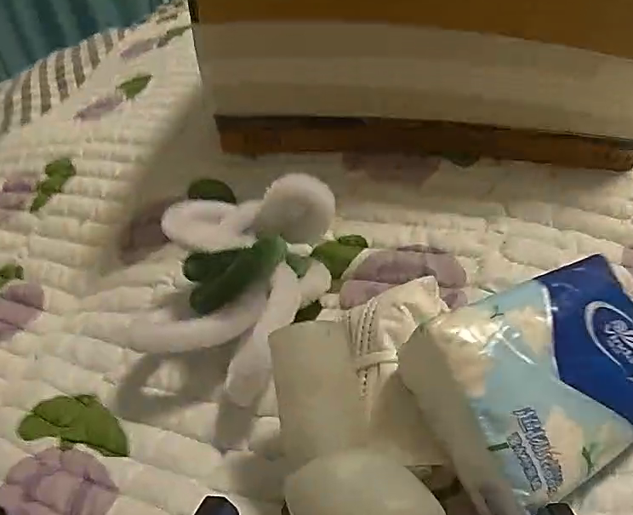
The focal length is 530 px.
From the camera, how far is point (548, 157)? 230 mm
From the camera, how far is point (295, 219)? 177 mm
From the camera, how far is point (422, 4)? 194 mm
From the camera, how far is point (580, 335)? 118 mm
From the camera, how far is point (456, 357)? 111 mm
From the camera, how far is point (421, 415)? 121 mm
